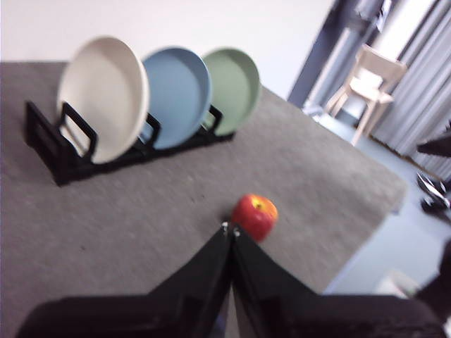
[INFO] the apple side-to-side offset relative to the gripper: right by 4 cm
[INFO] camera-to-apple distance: 48 cm
